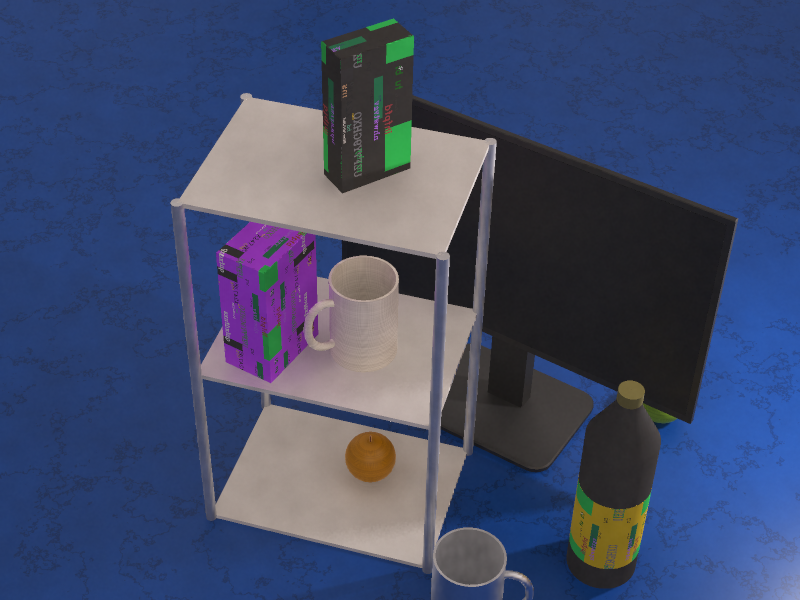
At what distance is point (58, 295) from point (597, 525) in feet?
3.037

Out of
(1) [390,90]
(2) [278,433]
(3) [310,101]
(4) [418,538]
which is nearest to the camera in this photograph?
(1) [390,90]

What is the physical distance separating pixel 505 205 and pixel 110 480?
64.0 centimetres

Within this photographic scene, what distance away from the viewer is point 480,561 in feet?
5.830

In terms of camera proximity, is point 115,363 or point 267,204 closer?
point 267,204

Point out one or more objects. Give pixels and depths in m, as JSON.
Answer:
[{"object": "bottle", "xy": [613, 490], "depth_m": 1.685}, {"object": "monitor", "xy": [571, 291], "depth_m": 1.824}]

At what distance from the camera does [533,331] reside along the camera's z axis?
190.5 cm

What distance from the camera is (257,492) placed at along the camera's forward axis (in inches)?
75.10

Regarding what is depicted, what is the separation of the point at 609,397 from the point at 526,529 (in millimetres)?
274

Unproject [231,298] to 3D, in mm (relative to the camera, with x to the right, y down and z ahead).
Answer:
(-191, -2, 1640)

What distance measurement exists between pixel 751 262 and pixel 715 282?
24.54 inches

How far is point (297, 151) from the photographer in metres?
1.604

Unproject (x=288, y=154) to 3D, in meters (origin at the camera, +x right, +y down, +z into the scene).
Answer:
(-0.123, -0.161, 1.599)

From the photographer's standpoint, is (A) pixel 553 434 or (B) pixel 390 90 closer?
(B) pixel 390 90

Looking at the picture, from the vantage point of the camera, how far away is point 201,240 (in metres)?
2.296

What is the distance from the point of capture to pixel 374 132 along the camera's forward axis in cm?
152.0

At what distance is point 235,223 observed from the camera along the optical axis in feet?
7.639

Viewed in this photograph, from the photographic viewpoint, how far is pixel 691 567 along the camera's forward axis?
72.31 inches
